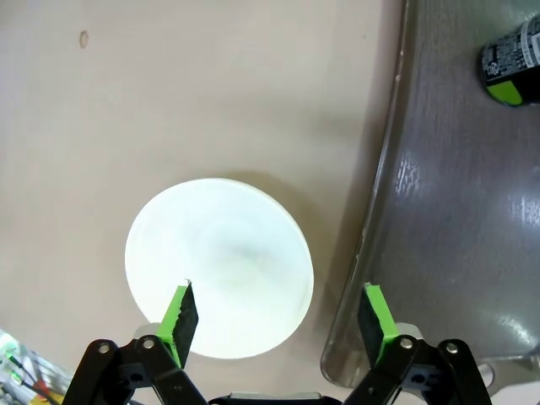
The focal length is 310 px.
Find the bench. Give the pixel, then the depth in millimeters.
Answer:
(169,100), 195 millimeters

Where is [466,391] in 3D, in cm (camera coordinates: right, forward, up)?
(5.4, 6.3, -5.1)

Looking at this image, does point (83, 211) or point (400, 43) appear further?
point (83, 211)

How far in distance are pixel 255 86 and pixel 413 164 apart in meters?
0.12

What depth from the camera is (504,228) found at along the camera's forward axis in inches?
7.51

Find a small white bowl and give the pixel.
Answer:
(219, 265)

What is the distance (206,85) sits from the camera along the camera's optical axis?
191 mm

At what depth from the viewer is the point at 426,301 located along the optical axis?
209 mm

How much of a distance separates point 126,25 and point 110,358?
0.730ft

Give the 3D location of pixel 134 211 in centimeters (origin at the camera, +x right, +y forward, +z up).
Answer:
(-10.5, 21.5, -0.1)

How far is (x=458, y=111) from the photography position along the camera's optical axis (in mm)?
176

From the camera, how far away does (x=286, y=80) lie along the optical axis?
18.6cm

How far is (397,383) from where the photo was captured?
0.07 m

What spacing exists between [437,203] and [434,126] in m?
0.05

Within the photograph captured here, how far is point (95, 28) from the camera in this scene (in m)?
0.18

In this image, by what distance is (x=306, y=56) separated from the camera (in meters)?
0.18

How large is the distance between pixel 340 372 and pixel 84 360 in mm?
190

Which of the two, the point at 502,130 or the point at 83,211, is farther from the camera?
the point at 83,211
